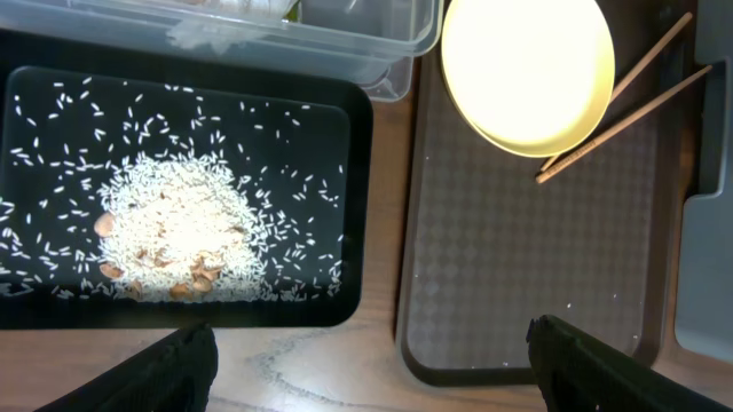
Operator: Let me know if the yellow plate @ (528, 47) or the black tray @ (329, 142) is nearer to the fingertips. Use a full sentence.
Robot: Relative to the fingertips, the closer of the yellow plate and the black tray @ (329, 142) is the black tray.
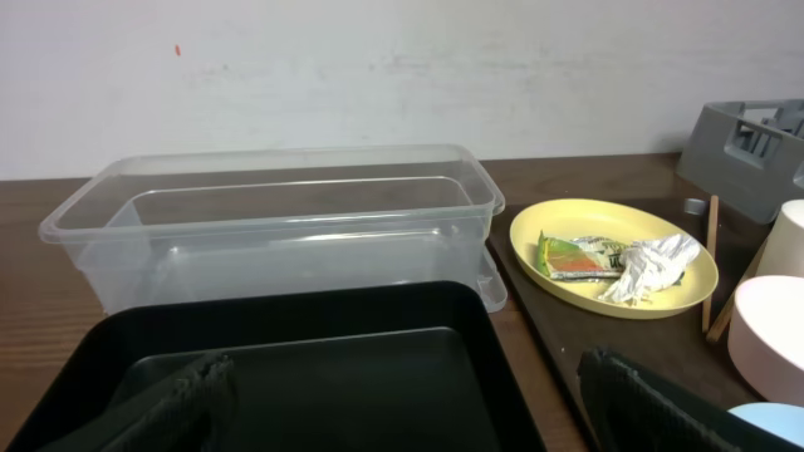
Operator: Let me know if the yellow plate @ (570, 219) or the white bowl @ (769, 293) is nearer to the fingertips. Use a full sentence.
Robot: Relative to the fingertips, the closer of the yellow plate and the white bowl @ (769, 293) is the white bowl.
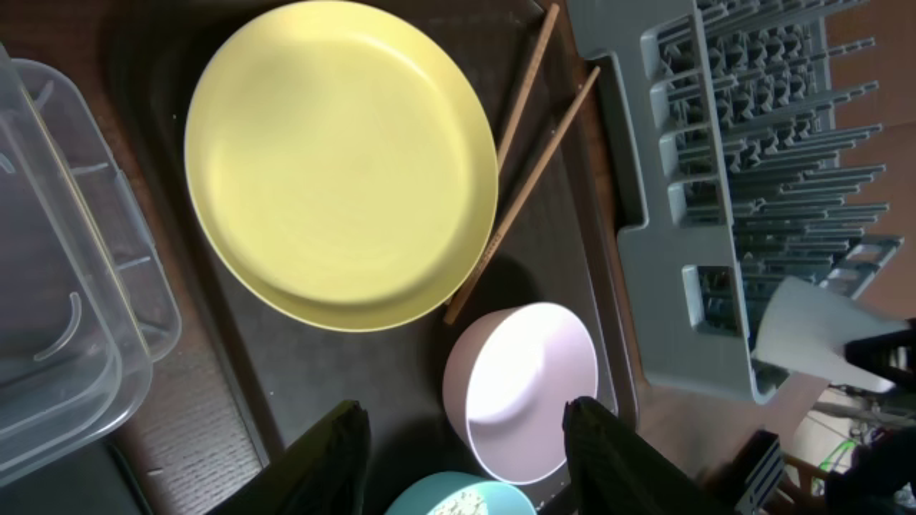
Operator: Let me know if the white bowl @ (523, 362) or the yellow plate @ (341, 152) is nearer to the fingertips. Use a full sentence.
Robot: Relative to the fingertips, the closer of the white bowl @ (523, 362) and the yellow plate is the yellow plate.
